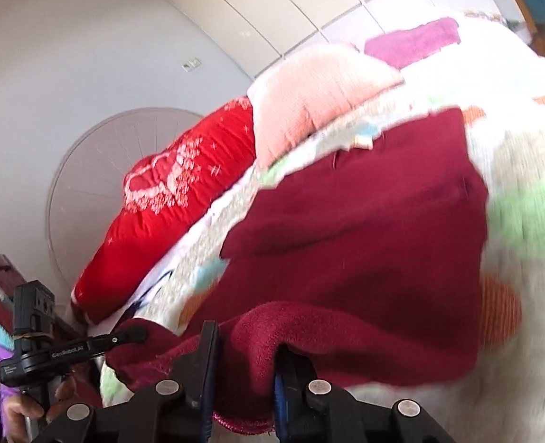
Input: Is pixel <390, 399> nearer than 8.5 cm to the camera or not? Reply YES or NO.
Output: NO.
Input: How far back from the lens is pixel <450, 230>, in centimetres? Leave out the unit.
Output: 20.6
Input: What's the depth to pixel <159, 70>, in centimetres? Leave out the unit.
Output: 191.4
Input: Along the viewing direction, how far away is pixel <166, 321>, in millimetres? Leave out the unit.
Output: 454
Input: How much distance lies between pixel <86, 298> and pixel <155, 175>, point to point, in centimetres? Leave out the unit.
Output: 43.1
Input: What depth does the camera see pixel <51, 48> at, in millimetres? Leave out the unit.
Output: 1389
